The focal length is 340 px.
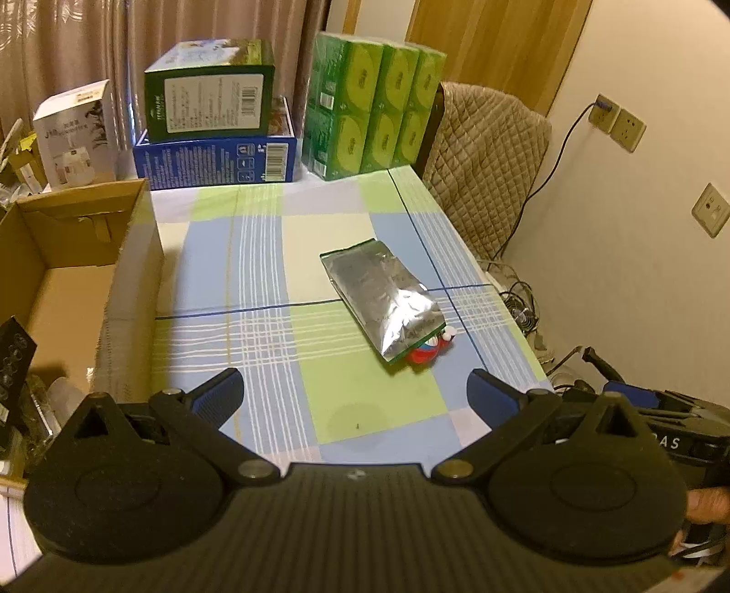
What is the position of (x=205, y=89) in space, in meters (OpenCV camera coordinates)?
(-0.223, -0.295, 0.404)

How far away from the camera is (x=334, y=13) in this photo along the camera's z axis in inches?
38.84

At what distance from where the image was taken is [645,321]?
61.3 centimetres

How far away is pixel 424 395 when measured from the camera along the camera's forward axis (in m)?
0.362

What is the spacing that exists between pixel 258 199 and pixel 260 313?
0.748ft

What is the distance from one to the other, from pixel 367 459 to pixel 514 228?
0.942 metres

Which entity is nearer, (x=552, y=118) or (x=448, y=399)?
(x=448, y=399)

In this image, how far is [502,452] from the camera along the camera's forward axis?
0.061 meters

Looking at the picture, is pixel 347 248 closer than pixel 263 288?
No

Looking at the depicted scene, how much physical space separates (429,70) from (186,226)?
512 millimetres

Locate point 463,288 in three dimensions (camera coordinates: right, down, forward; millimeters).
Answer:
(159, -1, 490)

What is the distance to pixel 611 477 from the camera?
4.4cm

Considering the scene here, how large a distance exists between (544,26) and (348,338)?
2.936 ft

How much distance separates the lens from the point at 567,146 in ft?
2.517

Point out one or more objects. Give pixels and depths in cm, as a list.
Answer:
- silver foil pouch [383, 297]: 37.7 cm
- open cardboard box [69, 274]: 35.3 cm
- green tissue multipack [370, 105]: 53.2 cm
- checked tablecloth [256, 283]: 42.2 cm

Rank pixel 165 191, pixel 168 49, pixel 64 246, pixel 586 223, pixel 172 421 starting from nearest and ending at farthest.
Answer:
pixel 172 421 < pixel 64 246 < pixel 165 191 < pixel 586 223 < pixel 168 49

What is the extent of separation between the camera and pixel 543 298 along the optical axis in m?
0.954

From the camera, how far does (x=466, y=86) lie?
2.153ft
